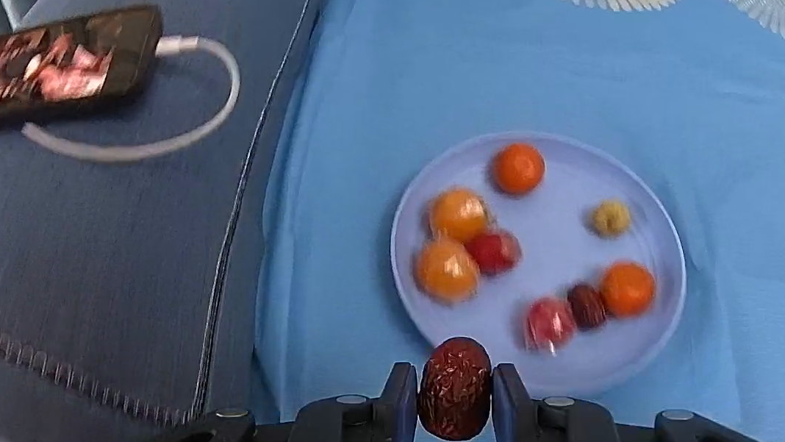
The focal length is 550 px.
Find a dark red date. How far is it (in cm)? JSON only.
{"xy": [454, 397], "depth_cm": 13.2}
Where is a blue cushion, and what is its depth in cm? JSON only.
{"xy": [127, 207], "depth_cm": 22.9}
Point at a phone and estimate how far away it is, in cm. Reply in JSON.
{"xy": [36, 73], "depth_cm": 21.5}
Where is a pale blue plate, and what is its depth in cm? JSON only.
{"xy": [656, 223], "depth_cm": 37.7}
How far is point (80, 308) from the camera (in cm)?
19.8
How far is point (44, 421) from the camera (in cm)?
17.1
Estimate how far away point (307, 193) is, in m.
0.381
